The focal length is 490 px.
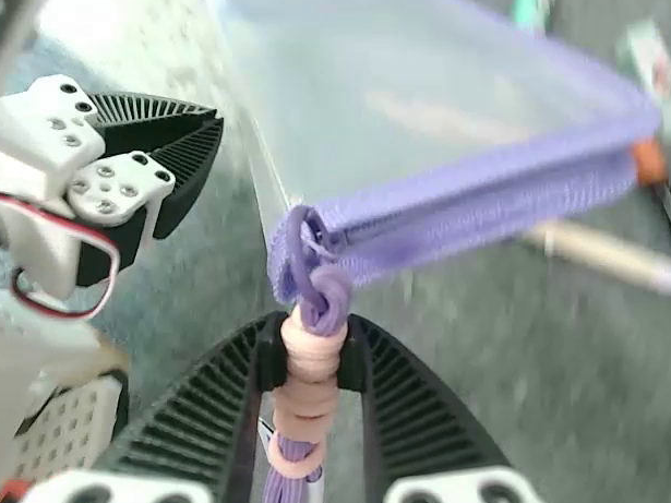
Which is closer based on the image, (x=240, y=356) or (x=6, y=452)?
(x=240, y=356)

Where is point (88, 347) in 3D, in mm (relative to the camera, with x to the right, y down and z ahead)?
(-119, 46, 243)

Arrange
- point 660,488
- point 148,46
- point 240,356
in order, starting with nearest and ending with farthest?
point 240,356 → point 660,488 → point 148,46

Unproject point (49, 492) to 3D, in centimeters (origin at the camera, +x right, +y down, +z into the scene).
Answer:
(-4.0, 3.4, 7.0)

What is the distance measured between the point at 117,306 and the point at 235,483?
22.0 centimetres

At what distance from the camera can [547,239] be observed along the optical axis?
246mm

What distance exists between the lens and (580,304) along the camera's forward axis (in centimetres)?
24.7

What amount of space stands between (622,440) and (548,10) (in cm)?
23.2

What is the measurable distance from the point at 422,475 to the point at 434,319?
0.180m

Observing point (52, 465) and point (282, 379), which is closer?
point (282, 379)

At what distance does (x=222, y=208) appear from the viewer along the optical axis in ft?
0.914

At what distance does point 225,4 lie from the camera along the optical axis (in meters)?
0.299

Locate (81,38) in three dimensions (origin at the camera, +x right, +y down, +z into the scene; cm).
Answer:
(-15.7, -13.2, 30.9)

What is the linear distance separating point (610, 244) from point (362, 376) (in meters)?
0.190

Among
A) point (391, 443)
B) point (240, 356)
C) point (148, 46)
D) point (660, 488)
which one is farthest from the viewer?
point (148, 46)

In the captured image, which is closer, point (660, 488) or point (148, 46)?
point (660, 488)

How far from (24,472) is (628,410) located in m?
0.299

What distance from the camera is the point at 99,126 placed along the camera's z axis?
0.191 meters

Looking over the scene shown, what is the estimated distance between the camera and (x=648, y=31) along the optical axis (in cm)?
26.9

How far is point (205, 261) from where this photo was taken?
0.274m

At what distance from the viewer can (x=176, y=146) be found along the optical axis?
206mm

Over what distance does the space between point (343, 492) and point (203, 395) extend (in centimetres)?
17.7

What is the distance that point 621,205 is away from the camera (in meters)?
0.254
